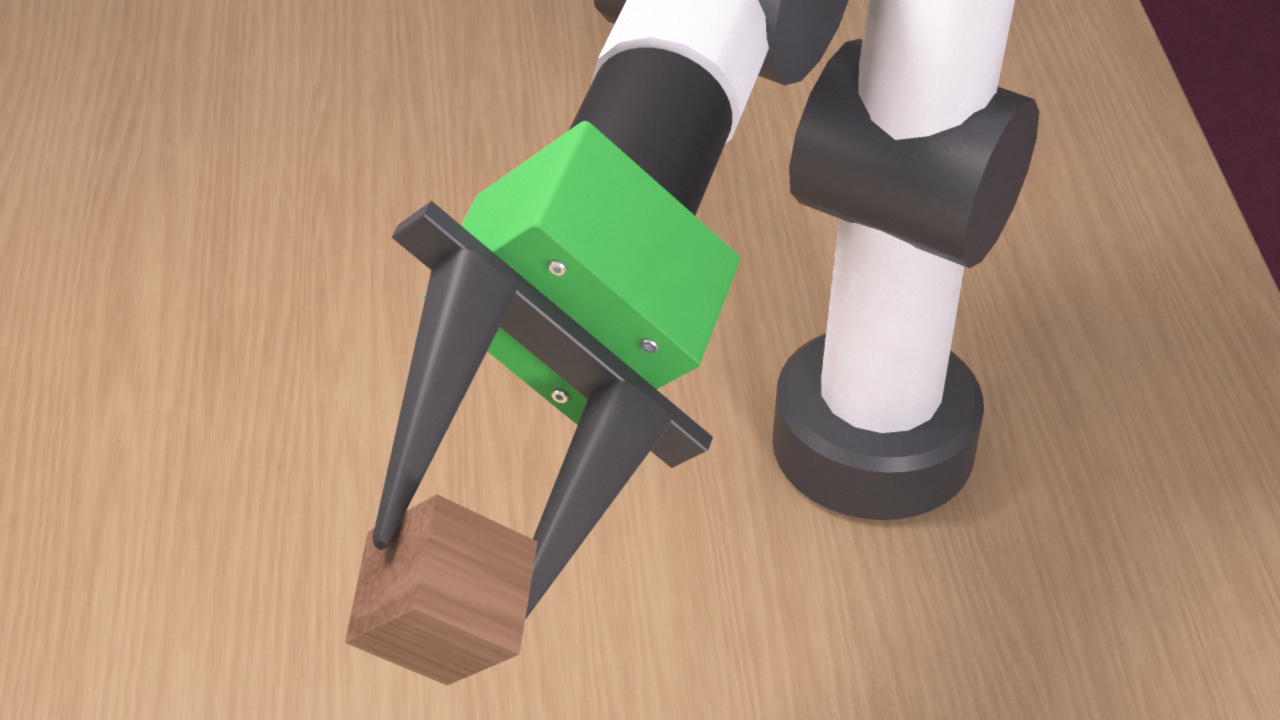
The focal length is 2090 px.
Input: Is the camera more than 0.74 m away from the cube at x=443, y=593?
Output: no
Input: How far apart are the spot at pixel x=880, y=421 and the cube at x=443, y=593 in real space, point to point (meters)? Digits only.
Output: 0.329
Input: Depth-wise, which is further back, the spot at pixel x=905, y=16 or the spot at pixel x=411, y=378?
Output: spot at pixel x=905, y=16
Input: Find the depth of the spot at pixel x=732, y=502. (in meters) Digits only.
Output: 0.817
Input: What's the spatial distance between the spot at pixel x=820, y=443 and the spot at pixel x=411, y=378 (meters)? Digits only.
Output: 0.290
